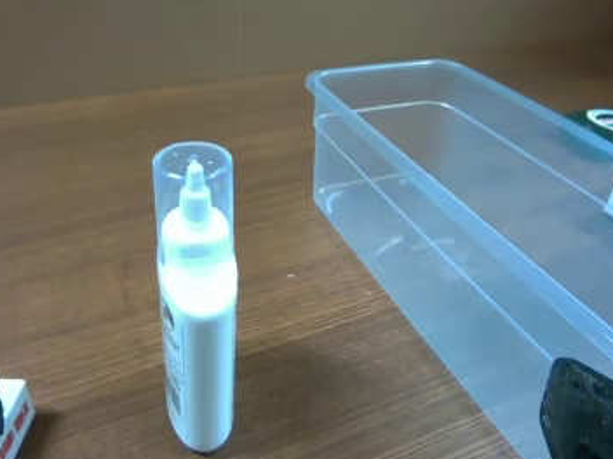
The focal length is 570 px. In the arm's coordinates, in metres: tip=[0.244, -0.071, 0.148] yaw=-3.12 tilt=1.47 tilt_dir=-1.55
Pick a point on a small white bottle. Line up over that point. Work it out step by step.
Small white bottle: pixel (197, 270)
Where the gripper would land: below the image
Gap right in the image ≈ -0.025 m
Gap up in the image ≈ 0.098 m
Image right, in the arm's axes = (cos(yaw), sin(yaw)) = (cos(-3.12), sin(-3.12)) = (-1.000, -0.022)
Image up, in the arm's axes = (-sin(yaw), cos(yaw)) = (0.022, -1.000)
Move = gap right * image right + gap up * image up = -0.025 * (-1.000, -0.022) + 0.098 * (0.022, -1.000) = (0.027, -0.097) m
Goal = tip + move = (0.244, -0.071) + (0.027, -0.097) = (0.271, -0.168) m
Distance to move = sqrt(0.027^2 + (-0.097)^2) = 0.101 m
Lined up before moving (within 0.02 m)? 0.101 >= 0.02, so no
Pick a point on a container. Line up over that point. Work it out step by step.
Container: pixel (465, 179)
Where the gripper would land: below the image
Gap right in the image ≈ 0.154 m
Gap up in the image ≈ 0.313 m
Image right, in the arm's axes = (cos(yaw), sin(yaw)) = (cos(-3.12), sin(-3.12)) = (-1.000, -0.022)
Image up, in the arm's axes = (-sin(yaw), cos(yaw)) = (0.022, -1.000)
Move = gap right * image right + gap up * image up = 0.154 * (-1.000, -0.022) + 0.313 * (0.022, -1.000) = (-0.147, -0.316) m
Goal = tip + move = (0.244, -0.071) + (-0.147, -0.316) = (0.097, -0.387) m
Distance to move = sqrt((-0.147)^2 + (-0.316)^2) = 0.349 m
Lined up before moving (within 0.02 m)? 0.349 >= 0.02, so no
